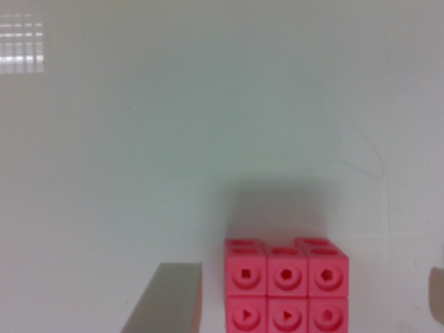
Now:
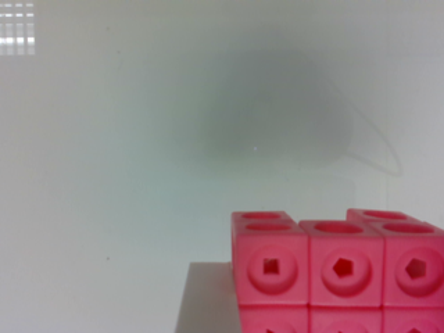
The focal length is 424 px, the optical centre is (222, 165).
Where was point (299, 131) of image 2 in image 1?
[285, 189]
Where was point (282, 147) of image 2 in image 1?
[272, 203]
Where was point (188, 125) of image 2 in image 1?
[192, 186]
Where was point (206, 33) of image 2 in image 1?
[206, 110]
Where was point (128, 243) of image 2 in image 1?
[143, 285]
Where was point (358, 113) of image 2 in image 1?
[335, 173]
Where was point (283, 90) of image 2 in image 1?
[272, 156]
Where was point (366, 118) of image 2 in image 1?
[343, 178]
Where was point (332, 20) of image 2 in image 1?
[311, 97]
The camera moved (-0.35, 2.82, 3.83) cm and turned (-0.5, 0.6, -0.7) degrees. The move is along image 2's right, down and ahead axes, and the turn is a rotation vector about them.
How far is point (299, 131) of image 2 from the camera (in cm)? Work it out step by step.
Same point in image 1: (285, 189)
Lens distortion: small
With the camera's turn undone = (285, 189) rotated by (0.5, -0.6, 0.7) degrees = (280, 186)
Shift in y = 186 - 131 = 55 px
Pixels from centre = 186 - 165 = 21 px
Depth = (focal length * move down - pixels from centre * move ahead) / shift = (424 * 2.82 - 21 * 3.83) / 55 = (1195.68 - 80.43) / 55 = 1115.25 / 55 = 20.3 cm
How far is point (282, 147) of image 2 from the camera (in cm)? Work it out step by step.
Same point in image 1: (272, 203)
Lens distortion: small
With the camera's turn undone = (272, 203) rotated by (0.5, -0.6, 0.7) degrees = (267, 200)
Shift in y = 200 - 147 = 53 px
Pixels from centre = 200 - 165 = 35 px
Depth = (focal length * move down - pixels from centre * move ahead) / shift = (424 * 2.82 - 35 * 3.83) / 53 = (1195.68 - 134.05) / 53 = 1061.63 / 53 = 20.0 cm
